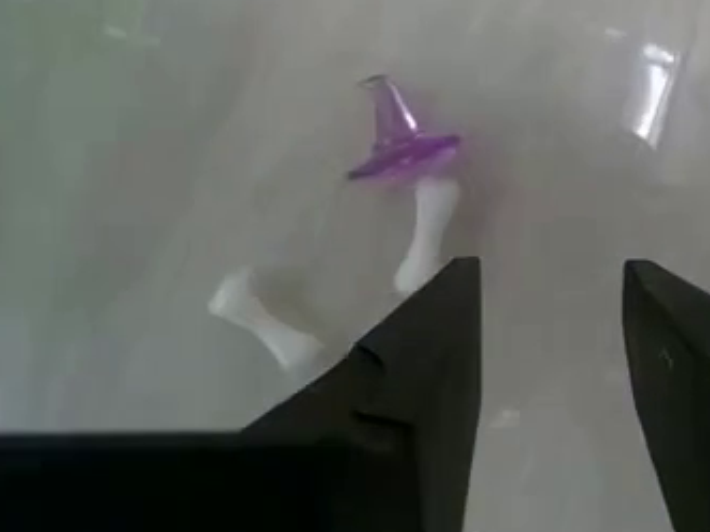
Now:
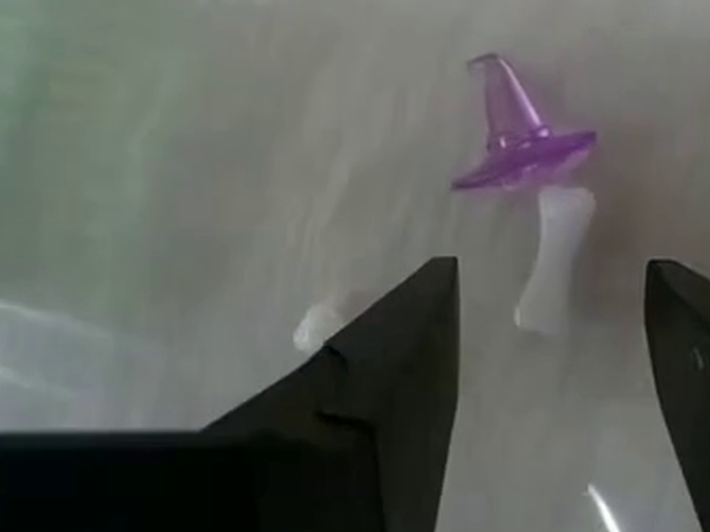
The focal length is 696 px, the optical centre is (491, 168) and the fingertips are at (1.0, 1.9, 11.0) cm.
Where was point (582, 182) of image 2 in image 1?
[450, 175]
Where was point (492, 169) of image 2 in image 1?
[378, 164]
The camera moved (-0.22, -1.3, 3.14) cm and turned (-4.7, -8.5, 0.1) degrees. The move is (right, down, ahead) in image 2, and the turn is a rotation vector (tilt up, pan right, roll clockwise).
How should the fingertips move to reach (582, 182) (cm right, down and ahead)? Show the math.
In image 1: (450, 175)
Lens distortion: small
Corrected for the turn = (450, 175) rotated by (4.7, 8.5, -0.1) degrees = (554, 118)
Shift in y = 118 - 182 = -64 px
Pixels from centre = 118 - 168 = -50 px
Depth = (focal length · move down - pixels from centre · move ahead) / shift = (696 · (-1.3) - (-50) · 3.14) / (-64) = (-904.8 - (-157)) / (-64) = -747.8 / (-64) = 11.7 cm
Right of the camera = (x - centre x) · depth / focal length = (582 - 491) · 11.7 / 696 = 1.5 cm
Down from the camera = (y - centre y) · depth / focal length = (182 - 168) · 11.7 / 696 = 0.2 cm
From the fingertips = (right, down, depth) - fingertips = (1.5, 0.2, 11.7) - (1.0, 1.9, 11.0) = (0.5, -1.7, 0.7) cm
Between the fingers? maybe
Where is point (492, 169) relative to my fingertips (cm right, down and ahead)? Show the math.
In image 1: (378, 164)
Lens distortion: small
Corrected for the turn = (378, 164) rotated by (4.7, 8.5, -0.1) degrees = (482, 107)
Shift in y = 107 - 169 = -62 px
Pixels from centre = 107 - 168 = -61 px
Depth = (focal length · move down - pixels from centre · move ahead) / shift = (696 · (-1.3) - (-61) · 3.14) / (-62) = (-904.8 - (-191.54)) / (-62) = -713.26 / (-62) = 11.5 cm
Right of the camera = (x - centre x) · depth / focal length = (492 - 491) · 11.5 / 696 = 0.0 cm
Down from the camera = (y - centre y) · depth / focal length = (169 - 168) · 11.5 / 696 = 0.0 cm
From the fingertips = (right, down, depth) - fingertips = (0.0, 0.0, 11.5) - (1.0, 1.9, 11.0) = (-1.0, -1.9, 0.5) cm
Between the fingers? maybe
